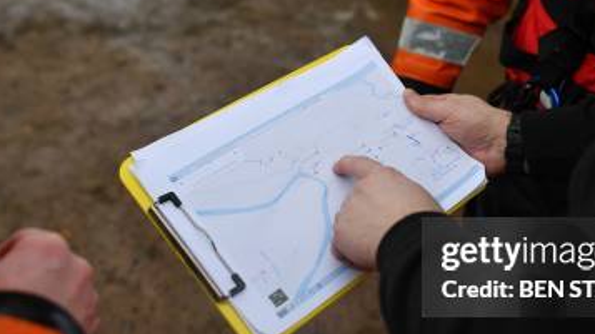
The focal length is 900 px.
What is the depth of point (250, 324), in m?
0.82
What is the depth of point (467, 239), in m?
0.75
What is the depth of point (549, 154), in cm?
99.0
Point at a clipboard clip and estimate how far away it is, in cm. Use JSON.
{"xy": [215, 251], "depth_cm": 84.9}
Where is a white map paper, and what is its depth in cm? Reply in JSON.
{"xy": [294, 179], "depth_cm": 90.3}
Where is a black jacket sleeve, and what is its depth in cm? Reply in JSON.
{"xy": [565, 134], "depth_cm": 98.3}
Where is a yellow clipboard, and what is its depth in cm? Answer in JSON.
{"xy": [195, 269], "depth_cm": 84.2}
